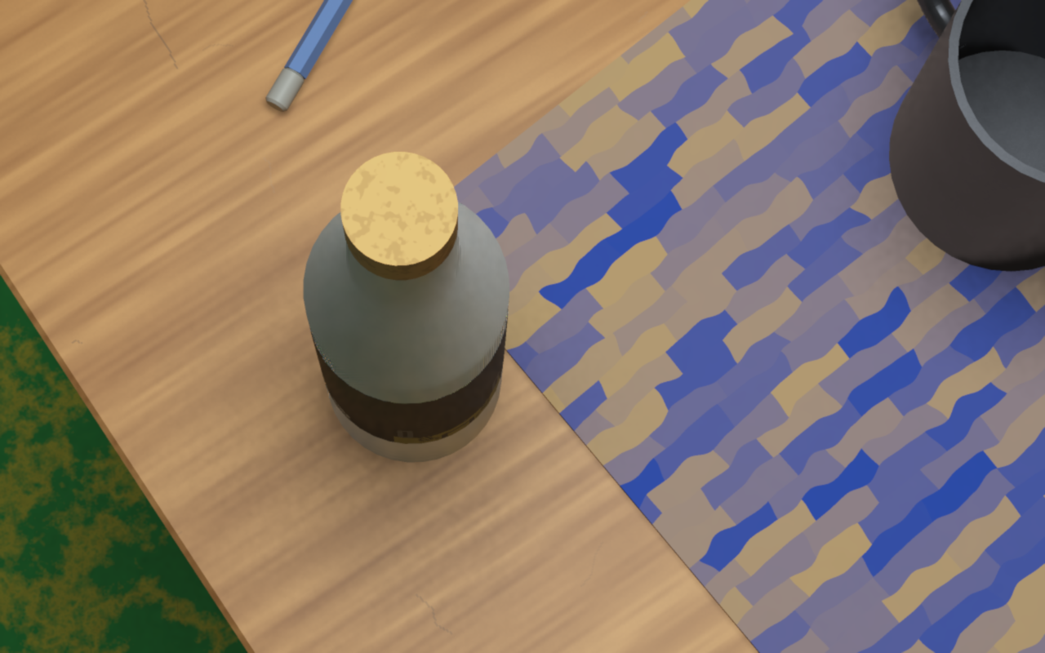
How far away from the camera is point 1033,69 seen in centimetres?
90.7

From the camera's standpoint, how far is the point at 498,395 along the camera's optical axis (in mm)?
876

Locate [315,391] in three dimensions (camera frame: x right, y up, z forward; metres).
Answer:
(-0.071, -0.022, 0.883)

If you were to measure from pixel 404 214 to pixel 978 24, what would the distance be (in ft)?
0.940

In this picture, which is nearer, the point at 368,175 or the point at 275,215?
the point at 368,175

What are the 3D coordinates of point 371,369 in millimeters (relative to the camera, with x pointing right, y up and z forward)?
(-43, -12, 737)

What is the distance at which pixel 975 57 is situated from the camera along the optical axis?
907mm

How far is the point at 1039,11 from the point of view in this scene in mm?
866

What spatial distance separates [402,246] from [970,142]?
0.223 meters

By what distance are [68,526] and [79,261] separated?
0.957 metres

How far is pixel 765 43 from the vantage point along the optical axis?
2.987 ft

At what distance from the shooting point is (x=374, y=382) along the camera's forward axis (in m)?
0.743

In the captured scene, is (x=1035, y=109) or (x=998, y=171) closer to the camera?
(x=998, y=171)

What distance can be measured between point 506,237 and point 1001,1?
18.5cm

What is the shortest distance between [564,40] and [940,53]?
0.154m

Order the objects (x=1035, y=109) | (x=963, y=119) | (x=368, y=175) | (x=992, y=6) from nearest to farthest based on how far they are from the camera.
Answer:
(x=368, y=175)
(x=963, y=119)
(x=992, y=6)
(x=1035, y=109)

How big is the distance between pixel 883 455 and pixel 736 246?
0.088 metres

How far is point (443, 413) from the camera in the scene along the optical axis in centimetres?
79.5

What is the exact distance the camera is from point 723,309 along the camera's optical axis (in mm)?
891

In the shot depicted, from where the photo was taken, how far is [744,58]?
0.909 metres

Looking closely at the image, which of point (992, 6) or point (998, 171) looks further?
point (992, 6)

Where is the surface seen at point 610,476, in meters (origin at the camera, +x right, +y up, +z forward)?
(0.030, -0.051, 0.880)

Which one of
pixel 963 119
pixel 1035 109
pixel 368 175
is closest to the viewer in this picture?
pixel 368 175
